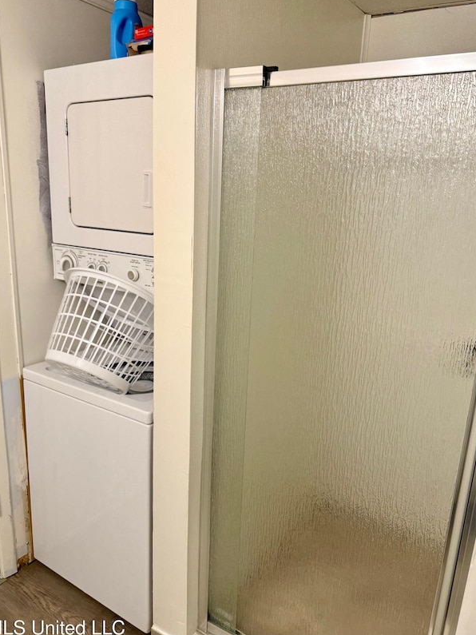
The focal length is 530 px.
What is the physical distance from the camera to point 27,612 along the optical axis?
1.87 m

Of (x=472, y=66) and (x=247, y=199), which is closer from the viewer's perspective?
(x=472, y=66)

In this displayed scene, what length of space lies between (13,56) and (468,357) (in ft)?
5.41

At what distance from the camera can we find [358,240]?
48.4 inches

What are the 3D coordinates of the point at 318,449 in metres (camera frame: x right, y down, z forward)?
(0.21, 0.35, 1.40)

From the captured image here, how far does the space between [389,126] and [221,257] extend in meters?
0.54

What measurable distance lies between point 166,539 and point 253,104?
4.19 feet

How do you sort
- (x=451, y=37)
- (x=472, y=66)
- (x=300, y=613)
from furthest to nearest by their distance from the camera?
(x=451, y=37)
(x=300, y=613)
(x=472, y=66)

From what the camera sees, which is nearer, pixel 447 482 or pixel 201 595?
pixel 447 482

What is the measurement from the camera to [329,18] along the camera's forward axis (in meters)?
1.75

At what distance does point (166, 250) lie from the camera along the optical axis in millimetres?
1422

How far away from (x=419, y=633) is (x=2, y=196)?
1.78m

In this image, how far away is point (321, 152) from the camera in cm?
125

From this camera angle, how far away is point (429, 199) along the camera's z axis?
1124mm

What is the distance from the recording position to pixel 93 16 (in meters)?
1.94

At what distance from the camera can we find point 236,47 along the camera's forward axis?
1369 mm

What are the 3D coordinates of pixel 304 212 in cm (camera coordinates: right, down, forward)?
(17, -26, 131)

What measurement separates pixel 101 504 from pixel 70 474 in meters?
0.16

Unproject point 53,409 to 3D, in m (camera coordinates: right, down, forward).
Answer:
(-0.63, 0.31, 1.81)

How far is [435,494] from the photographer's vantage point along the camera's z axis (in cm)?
123

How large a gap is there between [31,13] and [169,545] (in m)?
1.77

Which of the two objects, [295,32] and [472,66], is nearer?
[472,66]

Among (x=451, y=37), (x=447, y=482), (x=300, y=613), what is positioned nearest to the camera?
(x=447, y=482)
